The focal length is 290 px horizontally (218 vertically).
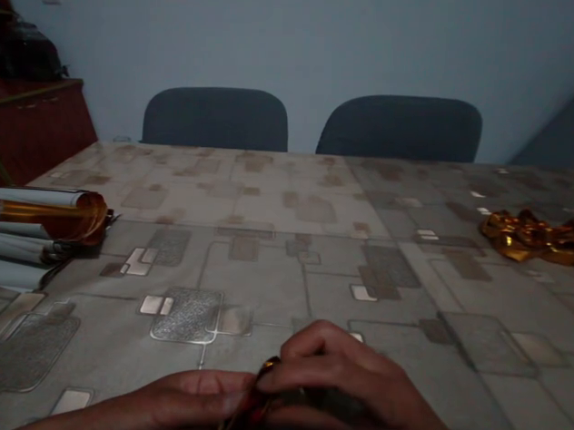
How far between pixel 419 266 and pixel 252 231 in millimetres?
235

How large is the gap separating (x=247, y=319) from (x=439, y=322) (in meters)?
0.208

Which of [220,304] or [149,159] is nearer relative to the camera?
[220,304]

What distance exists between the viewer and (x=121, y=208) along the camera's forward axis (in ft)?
1.428

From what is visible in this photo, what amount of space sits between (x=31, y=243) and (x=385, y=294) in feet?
1.358

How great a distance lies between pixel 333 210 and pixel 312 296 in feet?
0.755

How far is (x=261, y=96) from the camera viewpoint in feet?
2.505

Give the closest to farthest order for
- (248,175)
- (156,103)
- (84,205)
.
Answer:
(84,205)
(248,175)
(156,103)

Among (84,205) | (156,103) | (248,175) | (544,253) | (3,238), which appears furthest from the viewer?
(156,103)

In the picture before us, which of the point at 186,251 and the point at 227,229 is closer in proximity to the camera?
the point at 186,251

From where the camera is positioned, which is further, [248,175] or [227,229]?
[248,175]

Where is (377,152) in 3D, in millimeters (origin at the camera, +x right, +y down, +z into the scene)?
(225, -214, 799)

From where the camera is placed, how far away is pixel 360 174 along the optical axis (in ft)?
2.224

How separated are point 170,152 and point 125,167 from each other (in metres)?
0.136

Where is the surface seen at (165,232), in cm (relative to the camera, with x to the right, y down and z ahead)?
(-18.2, 3.6, 40.2)

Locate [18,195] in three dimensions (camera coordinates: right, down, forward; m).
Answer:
(-0.353, -0.035, 0.317)

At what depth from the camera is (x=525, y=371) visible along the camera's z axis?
0.317m

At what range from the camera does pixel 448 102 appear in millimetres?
786

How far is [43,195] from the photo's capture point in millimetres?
322

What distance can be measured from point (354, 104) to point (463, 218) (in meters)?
0.431

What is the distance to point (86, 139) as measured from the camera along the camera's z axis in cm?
150.3

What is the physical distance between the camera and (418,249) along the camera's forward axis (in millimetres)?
465

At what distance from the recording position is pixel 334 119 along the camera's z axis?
76.6cm
